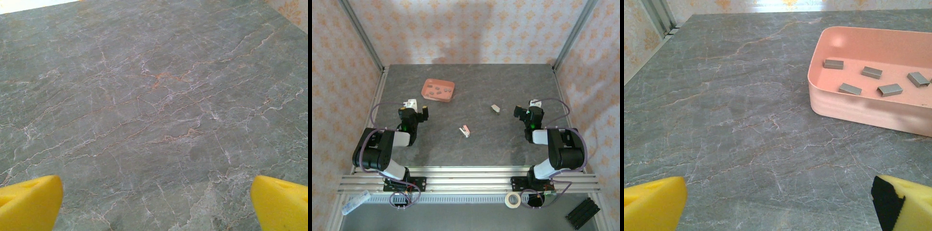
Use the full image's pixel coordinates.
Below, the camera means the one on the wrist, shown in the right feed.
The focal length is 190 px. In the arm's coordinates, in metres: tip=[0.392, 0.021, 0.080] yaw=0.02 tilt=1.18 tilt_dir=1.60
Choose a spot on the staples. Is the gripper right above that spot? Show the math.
Staples: at (850, 89)
Where the gripper would land: (781, 221)
Offset right in the image: about 0.085 m
Offset up in the image: about 0.138 m
Image right, in the arm's axes = (cos(yaw), sin(yaw)) = (cos(0.02), sin(0.02)) = (1.000, 0.020)
Image up, in the arm's axes = (-sin(yaw), cos(yaw)) = (-0.020, 1.000)
Move = offset right * image right + offset up * image up = 0.085 * (1.000, 0.020) + 0.138 * (-0.020, 1.000) = (0.082, 0.140) m
New position = tip + move = (0.392, 0.021) + (0.082, 0.140) = (0.474, 0.161) m
Length of the move = sqrt(0.082^2 + 0.140^2) = 0.162 m
Lined up (within 0.02 m)? 0.162 >= 0.02, so no
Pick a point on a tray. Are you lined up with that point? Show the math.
Tray: at (855, 108)
Where the gripper would land: (781, 221)
Offset right in the image: about 0.073 m
Offset up in the image: about 0.090 m
Image right, in the arm's axes = (cos(yaw), sin(yaw)) = (cos(0.02), sin(0.02)) = (1.000, 0.020)
Image up, in the arm's axes = (-sin(yaw), cos(yaw)) = (-0.020, 1.000)
Move = offset right * image right + offset up * image up = 0.073 * (1.000, 0.020) + 0.090 * (-0.020, 1.000) = (0.071, 0.091) m
New position = tip + move = (0.392, 0.021) + (0.071, 0.091) = (0.463, 0.112) m
Length of the move = sqrt(0.071^2 + 0.091^2) = 0.115 m
Lined up (within 0.02 m)? 0.115 >= 0.02, so no
